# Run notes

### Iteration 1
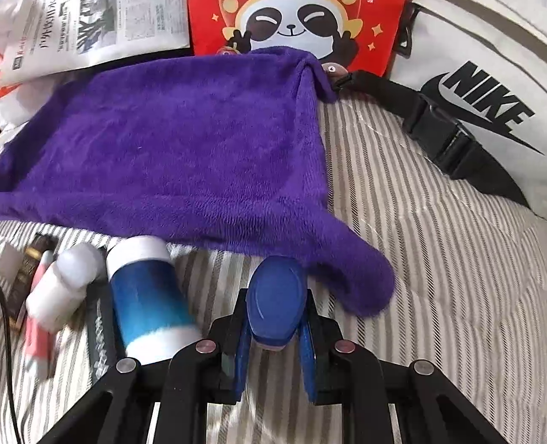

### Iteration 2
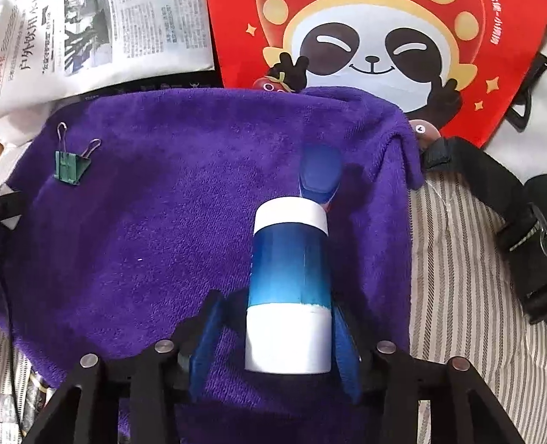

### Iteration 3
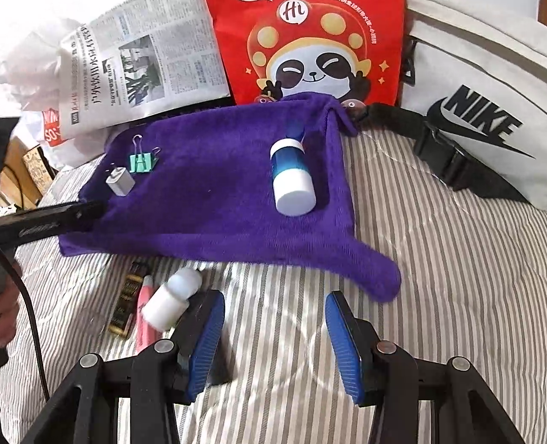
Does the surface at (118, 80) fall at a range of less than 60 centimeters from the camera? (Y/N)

Y.

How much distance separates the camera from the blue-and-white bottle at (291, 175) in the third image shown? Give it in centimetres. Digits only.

22.6

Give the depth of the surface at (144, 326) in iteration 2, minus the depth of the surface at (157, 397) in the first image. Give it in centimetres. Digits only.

6.1

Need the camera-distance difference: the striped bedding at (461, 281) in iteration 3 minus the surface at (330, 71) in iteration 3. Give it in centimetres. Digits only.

-10.0

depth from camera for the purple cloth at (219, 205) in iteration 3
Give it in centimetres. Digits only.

26.6

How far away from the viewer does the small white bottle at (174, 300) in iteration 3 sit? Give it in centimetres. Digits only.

18.6

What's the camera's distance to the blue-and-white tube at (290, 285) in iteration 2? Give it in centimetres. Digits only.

9.6

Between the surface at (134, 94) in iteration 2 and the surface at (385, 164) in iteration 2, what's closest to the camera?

surface at (385, 164) in iteration 2

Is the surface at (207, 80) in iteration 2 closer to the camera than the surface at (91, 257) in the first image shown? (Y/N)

N.

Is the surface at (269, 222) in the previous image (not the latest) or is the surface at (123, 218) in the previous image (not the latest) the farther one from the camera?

surface at (123, 218) in the previous image (not the latest)

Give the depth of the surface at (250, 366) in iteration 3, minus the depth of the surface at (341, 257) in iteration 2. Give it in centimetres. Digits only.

3.6

